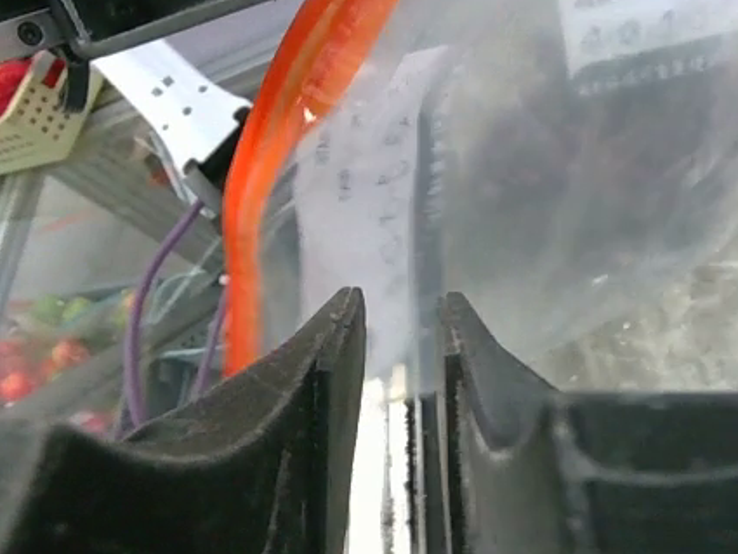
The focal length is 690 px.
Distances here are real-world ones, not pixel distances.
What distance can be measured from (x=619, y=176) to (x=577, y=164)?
2.7 cm

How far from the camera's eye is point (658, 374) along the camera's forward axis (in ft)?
1.251

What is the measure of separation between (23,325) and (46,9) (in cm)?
63.6

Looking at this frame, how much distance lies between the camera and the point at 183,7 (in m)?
0.168

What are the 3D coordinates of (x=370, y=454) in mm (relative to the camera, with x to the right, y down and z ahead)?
(2, 113, 452)

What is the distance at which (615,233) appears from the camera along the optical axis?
42.3 centimetres

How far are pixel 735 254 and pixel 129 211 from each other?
0.580 m

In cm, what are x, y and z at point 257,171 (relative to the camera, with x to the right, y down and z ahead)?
(-3.0, -2.9, 18.9)

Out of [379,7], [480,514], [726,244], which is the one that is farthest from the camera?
[726,244]

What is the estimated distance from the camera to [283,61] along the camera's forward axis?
6.50 inches

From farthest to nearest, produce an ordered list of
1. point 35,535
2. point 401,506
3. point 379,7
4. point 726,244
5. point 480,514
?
1. point 401,506
2. point 726,244
3. point 379,7
4. point 480,514
5. point 35,535

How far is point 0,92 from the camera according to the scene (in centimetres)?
77.2

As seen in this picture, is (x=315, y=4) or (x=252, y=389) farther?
(x=315, y=4)

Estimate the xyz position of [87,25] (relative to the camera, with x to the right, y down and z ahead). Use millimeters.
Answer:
(-70, -63, 171)

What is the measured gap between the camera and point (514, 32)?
0.351 meters

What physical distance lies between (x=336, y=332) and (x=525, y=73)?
0.284 meters

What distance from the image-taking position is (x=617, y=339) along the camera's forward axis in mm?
401

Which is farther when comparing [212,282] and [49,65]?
[49,65]

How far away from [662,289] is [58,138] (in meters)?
0.669

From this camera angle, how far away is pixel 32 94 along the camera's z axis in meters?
0.751

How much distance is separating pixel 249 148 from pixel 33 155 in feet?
2.338

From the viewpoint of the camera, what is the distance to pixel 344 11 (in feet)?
0.476

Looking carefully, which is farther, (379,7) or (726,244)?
(726,244)
